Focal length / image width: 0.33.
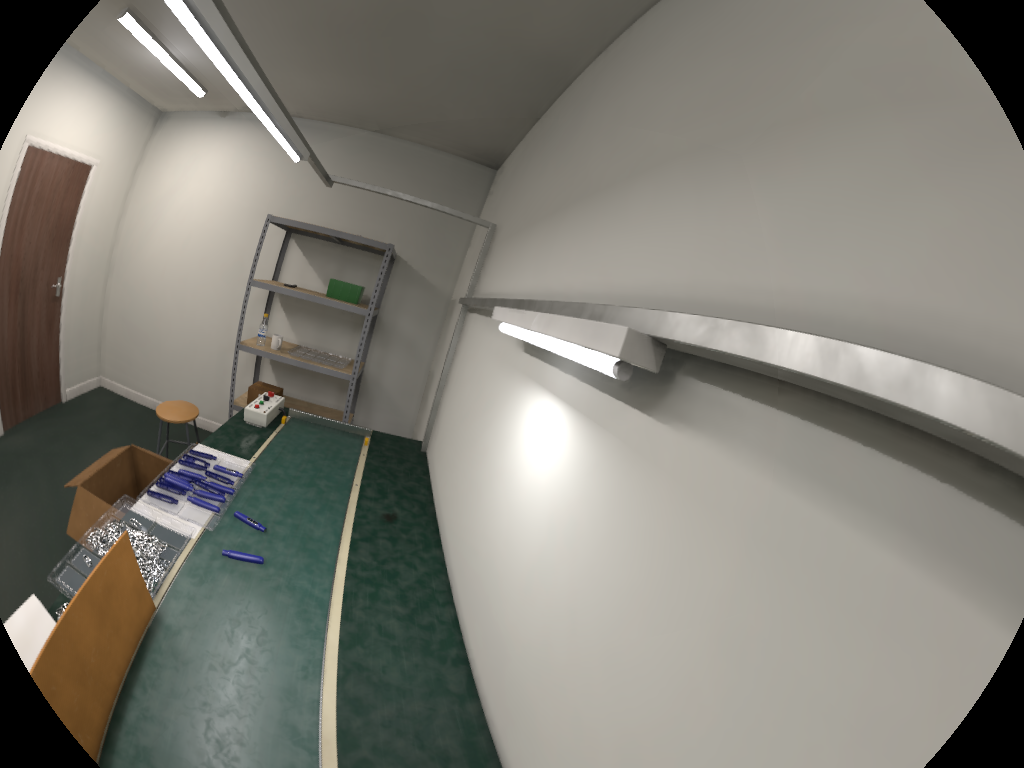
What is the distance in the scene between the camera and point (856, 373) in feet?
0.420

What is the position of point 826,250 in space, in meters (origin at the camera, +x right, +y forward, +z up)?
(0.283, 0.195, 0.120)

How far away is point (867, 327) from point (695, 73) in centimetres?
57.0

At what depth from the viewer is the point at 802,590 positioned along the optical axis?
0.514 feet

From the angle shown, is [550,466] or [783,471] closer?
[783,471]

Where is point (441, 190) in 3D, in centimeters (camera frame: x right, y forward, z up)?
(-53.4, 224.5, 146.5)

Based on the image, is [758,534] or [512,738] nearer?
[758,534]

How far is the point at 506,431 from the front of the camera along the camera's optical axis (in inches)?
31.56

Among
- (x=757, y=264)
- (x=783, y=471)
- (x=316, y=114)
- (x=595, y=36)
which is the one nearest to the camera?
(x=783, y=471)

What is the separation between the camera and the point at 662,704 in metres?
0.213

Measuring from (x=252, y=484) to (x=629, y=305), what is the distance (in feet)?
4.201

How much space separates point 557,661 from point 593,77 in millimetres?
1617

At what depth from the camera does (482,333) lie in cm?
126.9

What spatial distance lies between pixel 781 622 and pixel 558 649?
0.342 metres

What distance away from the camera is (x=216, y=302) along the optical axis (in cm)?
190.4

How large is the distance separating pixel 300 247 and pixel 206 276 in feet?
2.932

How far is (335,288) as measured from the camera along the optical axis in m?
1.952

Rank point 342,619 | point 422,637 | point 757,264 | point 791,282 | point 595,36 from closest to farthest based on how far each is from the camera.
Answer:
1. point 791,282
2. point 757,264
3. point 342,619
4. point 422,637
5. point 595,36

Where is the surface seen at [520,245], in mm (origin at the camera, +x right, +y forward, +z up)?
(29, 1103, 477)

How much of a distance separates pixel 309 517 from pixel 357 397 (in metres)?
1.617

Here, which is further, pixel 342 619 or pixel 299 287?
pixel 299 287

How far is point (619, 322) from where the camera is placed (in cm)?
38.2

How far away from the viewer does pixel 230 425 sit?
1.179m
